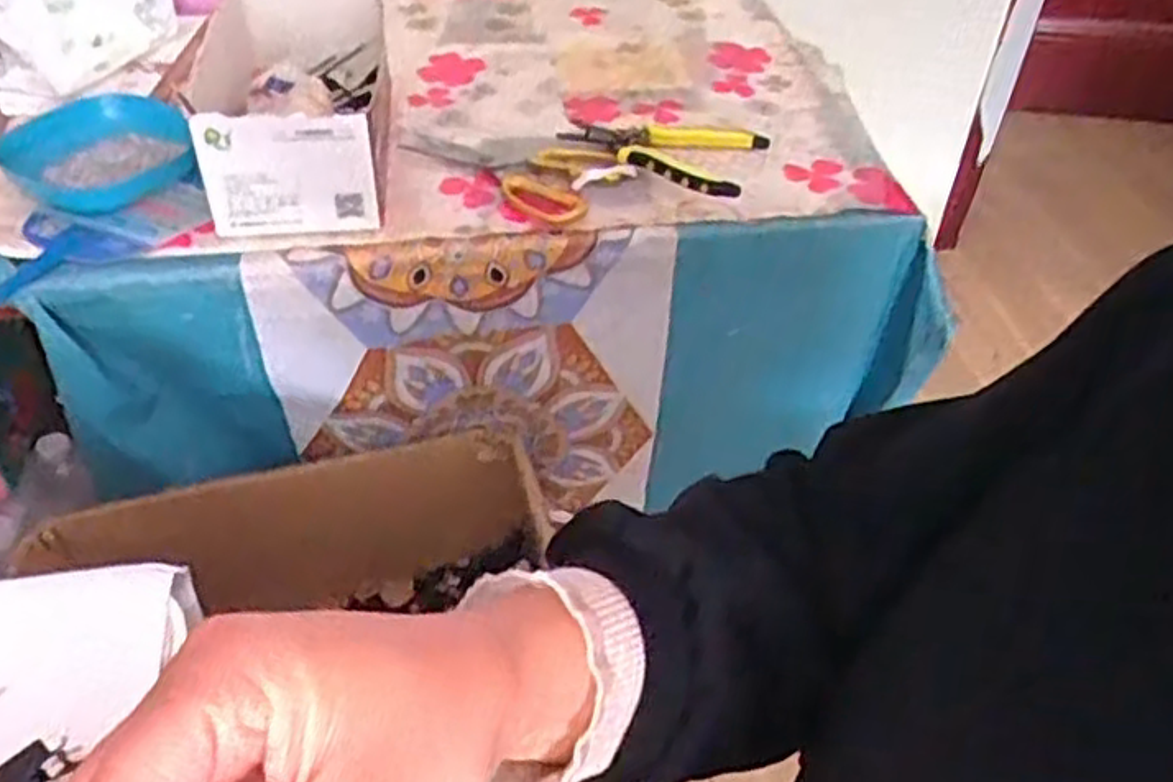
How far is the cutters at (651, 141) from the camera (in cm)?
81.6
